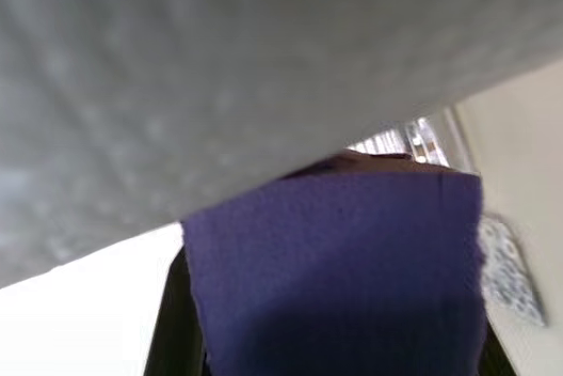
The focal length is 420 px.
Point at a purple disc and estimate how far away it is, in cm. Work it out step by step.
Position in the image: (333, 287)
Edge pixels: (191, 282), (479, 282)
Size in the image = 479 - 191 = 288 px
True size: about 4.2 cm
Depth = focal length * true size / size in the image = 420 * 4.2 / 288 = 6.1 cm
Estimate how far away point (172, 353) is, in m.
0.06
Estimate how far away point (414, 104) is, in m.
0.05
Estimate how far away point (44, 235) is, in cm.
5.5
